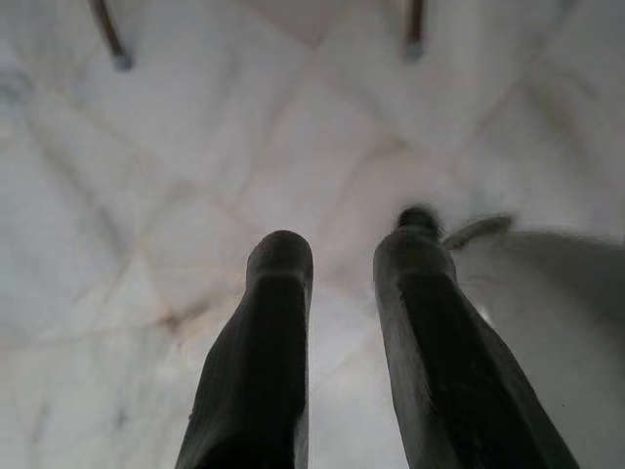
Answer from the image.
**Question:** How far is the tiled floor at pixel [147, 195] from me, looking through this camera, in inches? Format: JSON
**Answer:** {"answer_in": 26.2}

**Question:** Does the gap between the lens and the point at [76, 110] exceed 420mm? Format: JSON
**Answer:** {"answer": true}

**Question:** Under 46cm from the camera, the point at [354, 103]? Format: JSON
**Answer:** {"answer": false}

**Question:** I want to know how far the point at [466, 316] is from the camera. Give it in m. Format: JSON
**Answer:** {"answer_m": 0.067}

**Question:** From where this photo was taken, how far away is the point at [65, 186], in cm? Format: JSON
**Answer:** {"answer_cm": 67.5}

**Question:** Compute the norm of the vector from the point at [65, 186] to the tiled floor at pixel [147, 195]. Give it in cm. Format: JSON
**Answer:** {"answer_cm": 14.8}

